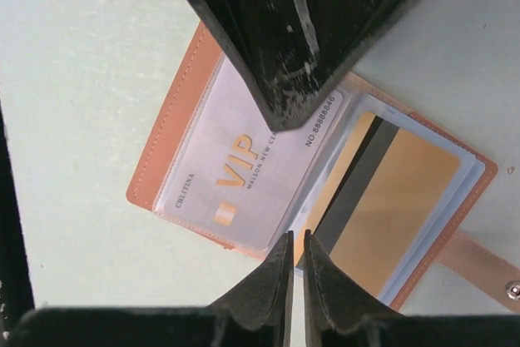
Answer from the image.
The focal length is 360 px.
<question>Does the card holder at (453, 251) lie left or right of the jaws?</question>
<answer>Right</answer>
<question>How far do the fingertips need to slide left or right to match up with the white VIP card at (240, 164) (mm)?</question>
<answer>Left 27 mm</answer>
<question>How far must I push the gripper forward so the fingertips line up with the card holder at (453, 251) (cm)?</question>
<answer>2.1 cm</answer>
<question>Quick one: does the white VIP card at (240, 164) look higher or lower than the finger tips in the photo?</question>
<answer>Higher</answer>
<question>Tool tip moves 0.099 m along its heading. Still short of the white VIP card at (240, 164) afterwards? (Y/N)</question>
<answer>N</answer>
